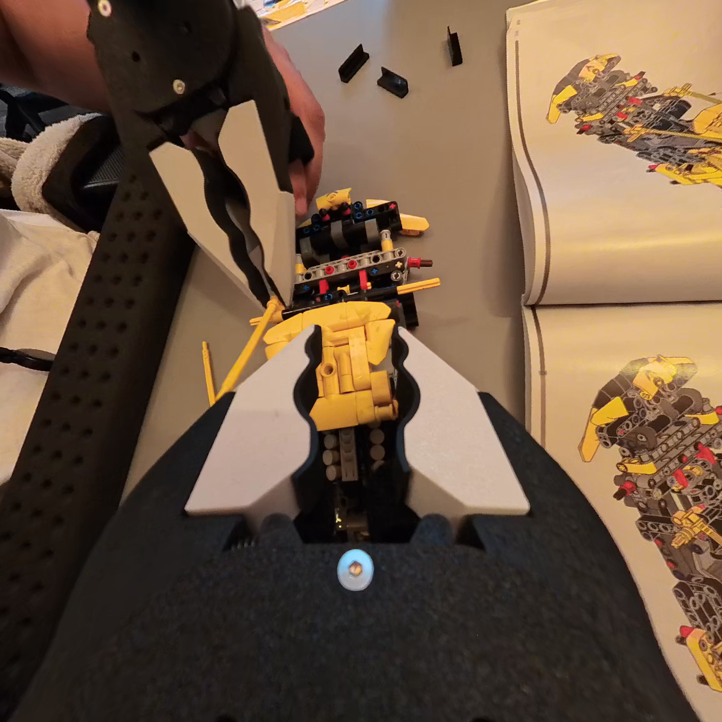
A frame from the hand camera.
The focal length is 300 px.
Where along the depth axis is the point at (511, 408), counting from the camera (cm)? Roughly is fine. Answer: approx. 18cm
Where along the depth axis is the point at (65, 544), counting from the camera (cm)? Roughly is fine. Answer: approx. 22cm
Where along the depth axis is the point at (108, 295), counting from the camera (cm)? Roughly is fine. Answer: approx. 26cm
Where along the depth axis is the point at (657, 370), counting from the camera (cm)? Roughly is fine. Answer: approx. 15cm
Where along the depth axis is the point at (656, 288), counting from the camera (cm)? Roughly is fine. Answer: approx. 16cm
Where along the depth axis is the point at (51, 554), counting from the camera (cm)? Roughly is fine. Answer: approx. 22cm
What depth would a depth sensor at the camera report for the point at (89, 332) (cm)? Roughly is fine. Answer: approx. 26cm
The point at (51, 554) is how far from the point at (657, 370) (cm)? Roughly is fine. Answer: approx. 40cm
